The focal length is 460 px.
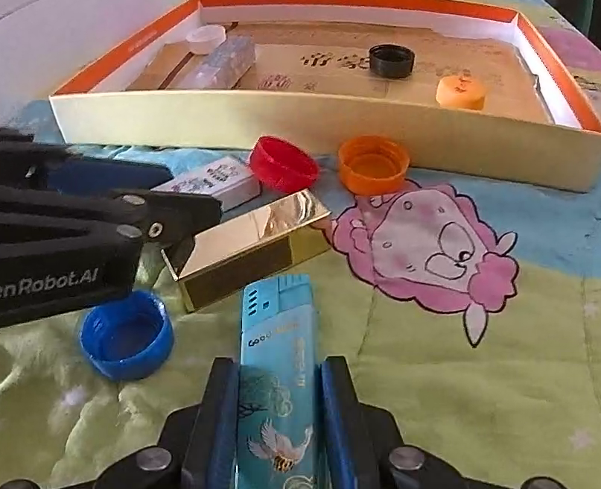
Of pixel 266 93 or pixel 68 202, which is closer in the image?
pixel 68 202

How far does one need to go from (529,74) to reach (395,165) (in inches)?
7.02

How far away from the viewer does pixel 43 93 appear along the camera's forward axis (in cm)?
32.6

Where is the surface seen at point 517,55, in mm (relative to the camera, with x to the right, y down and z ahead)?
(176, -152, 317)

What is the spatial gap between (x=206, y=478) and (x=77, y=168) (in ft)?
0.429

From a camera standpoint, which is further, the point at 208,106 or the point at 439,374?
the point at 208,106

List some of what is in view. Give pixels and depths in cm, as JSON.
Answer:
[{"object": "teal box", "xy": [281, 417], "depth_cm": 11.0}, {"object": "blue cap", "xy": [128, 332], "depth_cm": 14.8}]

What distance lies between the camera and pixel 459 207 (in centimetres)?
18.5

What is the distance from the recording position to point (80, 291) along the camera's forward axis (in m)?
0.100

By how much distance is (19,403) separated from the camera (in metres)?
0.128

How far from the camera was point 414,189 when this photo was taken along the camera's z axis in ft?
0.650

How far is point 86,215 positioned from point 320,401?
0.267 ft

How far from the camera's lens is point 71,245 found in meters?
0.095

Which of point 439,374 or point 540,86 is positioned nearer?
point 439,374

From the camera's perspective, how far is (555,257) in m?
0.167

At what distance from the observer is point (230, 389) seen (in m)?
0.108

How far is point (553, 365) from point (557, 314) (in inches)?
0.90

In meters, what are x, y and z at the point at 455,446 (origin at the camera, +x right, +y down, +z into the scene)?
(0.044, 0.057, 0.116)
